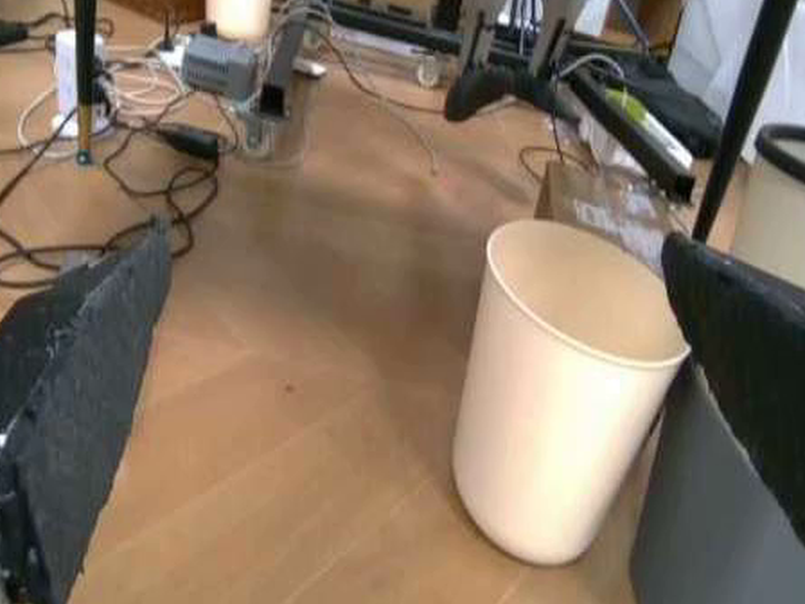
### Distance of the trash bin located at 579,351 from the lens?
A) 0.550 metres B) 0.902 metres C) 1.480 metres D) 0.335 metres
A) 0.550 metres

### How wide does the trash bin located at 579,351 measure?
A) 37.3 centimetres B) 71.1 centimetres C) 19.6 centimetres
C) 19.6 centimetres

